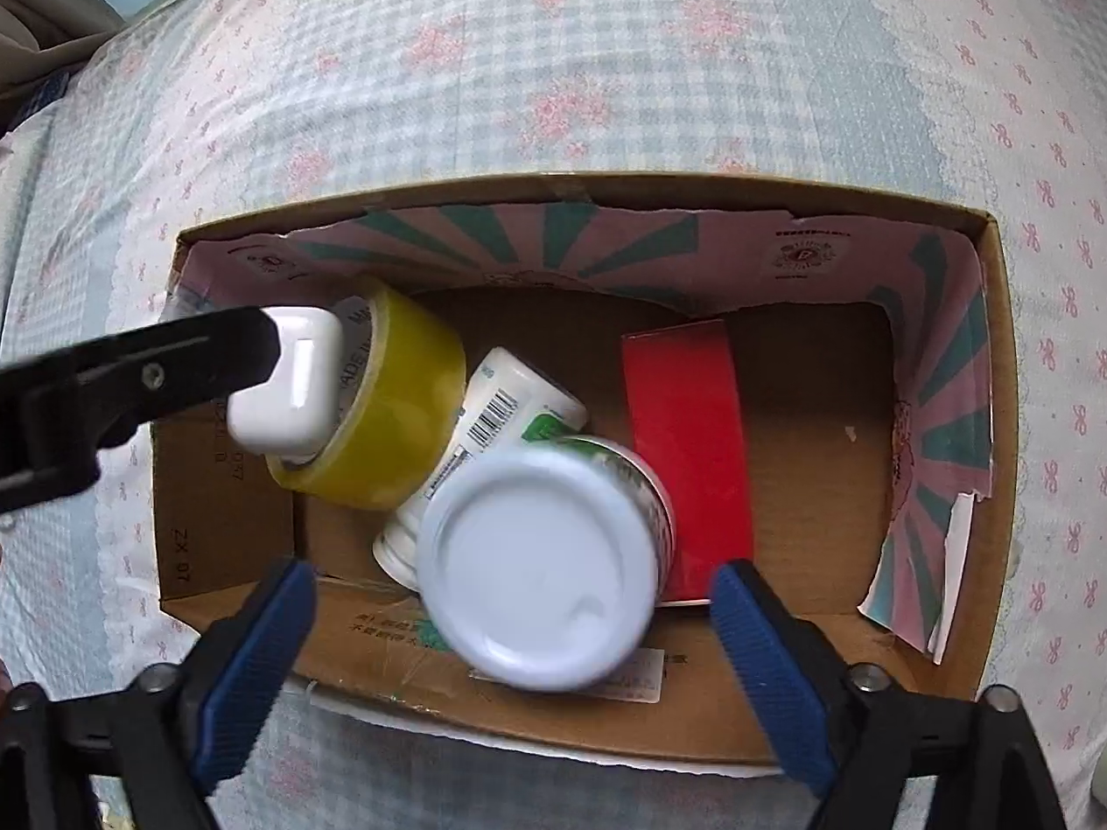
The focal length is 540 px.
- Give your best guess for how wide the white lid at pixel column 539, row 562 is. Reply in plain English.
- I'd estimate 6.8 centimeters.
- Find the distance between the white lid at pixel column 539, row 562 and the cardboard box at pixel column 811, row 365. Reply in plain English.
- Looks like 15.1 centimeters.
